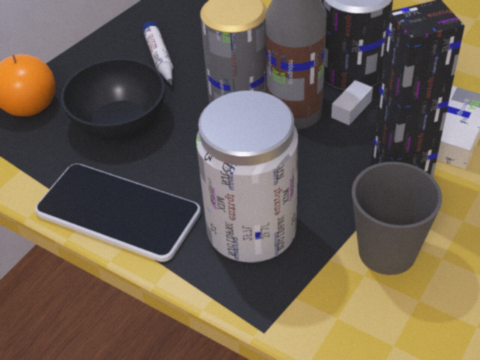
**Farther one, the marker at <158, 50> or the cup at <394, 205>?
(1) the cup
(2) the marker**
(2)

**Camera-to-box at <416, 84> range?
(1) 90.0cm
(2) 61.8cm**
(2)

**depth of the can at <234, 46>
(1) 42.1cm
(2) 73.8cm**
(2)

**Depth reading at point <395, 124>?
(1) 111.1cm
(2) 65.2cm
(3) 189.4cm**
(2)

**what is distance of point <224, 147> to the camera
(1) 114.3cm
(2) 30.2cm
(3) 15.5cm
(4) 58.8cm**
(4)

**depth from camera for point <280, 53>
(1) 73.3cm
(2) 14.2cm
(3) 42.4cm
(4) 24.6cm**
(1)

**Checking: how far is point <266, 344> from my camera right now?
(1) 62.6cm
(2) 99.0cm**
(1)

